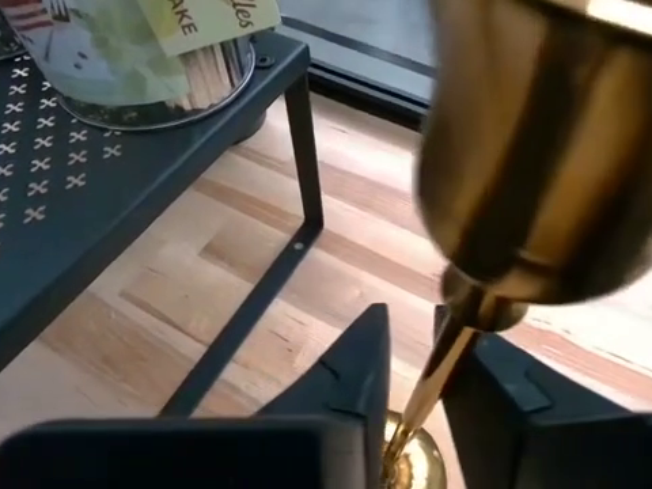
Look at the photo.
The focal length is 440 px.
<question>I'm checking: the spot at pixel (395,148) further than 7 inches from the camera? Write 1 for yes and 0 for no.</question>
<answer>1</answer>
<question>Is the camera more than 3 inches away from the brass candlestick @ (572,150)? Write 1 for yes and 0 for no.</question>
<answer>0</answer>
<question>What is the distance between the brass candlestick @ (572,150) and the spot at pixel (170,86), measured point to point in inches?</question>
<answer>5.8 inches.</answer>
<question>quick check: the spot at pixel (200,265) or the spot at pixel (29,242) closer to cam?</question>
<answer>The spot at pixel (29,242).</answer>
